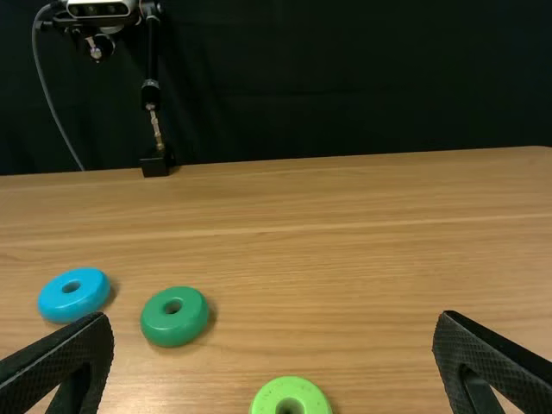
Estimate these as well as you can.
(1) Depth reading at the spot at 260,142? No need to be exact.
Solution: 73 cm
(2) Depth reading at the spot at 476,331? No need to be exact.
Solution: 8 cm
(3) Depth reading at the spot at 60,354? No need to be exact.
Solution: 7 cm
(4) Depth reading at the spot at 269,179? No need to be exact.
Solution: 55 cm
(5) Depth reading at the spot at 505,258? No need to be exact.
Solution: 34 cm
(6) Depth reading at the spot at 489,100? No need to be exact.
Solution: 67 cm
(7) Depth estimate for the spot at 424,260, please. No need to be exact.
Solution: 35 cm
